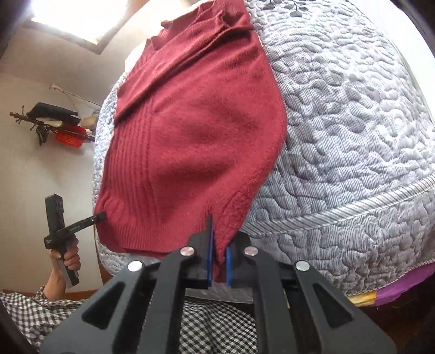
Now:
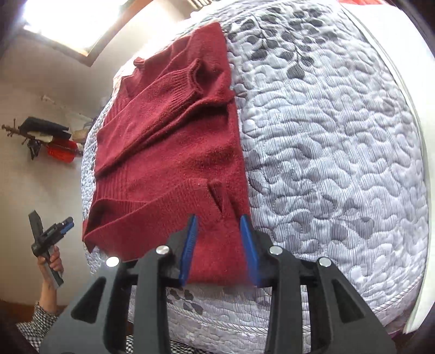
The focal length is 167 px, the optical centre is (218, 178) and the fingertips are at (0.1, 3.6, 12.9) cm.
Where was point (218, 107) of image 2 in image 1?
[242, 33]
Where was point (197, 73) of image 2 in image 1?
[223, 17]
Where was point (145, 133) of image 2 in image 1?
[177, 61]
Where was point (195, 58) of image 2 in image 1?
[221, 10]
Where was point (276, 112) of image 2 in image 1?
[285, 31]
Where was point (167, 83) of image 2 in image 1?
[196, 29]
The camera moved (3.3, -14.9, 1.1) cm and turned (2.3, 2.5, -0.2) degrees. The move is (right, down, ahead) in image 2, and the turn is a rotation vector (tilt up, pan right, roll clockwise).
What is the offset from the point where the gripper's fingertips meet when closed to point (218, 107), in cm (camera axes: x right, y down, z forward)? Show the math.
Same point in image 1: (242, 33)
Lens distortion: too large to triangulate
Estimated depth ~ 20.6 cm
Right of the camera ~ -0.1 cm
Down from the camera ~ -9.3 cm
Offset = (right, down, depth) - fingertips = (-0.1, -9.3, 20.6) - (0.1, 3.6, 12.9) = (-0.2, -12.9, 7.7) cm
If I closed now, would that point be between the fingertips? no
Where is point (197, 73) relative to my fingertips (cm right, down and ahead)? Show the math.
Same point in image 1: (223, 17)
Lens distortion: too large to triangulate
Estimated depth ~ 21.4 cm
Right of the camera ~ -3.3 cm
Down from the camera ~ -15.9 cm
Offset = (right, down, depth) - fingertips = (-3.3, -15.9, 21.4) - (0.1, 3.6, 12.9) = (-3.4, -19.5, 8.5) cm
If I closed now, would that point be between the fingertips? no
